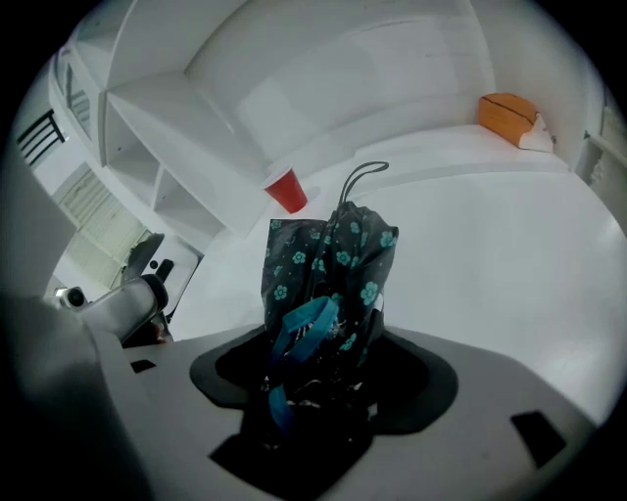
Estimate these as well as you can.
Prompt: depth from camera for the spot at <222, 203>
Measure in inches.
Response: 12.8

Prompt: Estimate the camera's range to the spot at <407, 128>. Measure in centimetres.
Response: 29.1

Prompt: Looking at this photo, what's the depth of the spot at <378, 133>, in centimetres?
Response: 32.8

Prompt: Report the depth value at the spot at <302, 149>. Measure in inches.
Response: 16.3

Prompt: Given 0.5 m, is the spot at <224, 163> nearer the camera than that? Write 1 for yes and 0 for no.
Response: 1

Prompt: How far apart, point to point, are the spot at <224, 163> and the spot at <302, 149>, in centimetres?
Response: 23.7

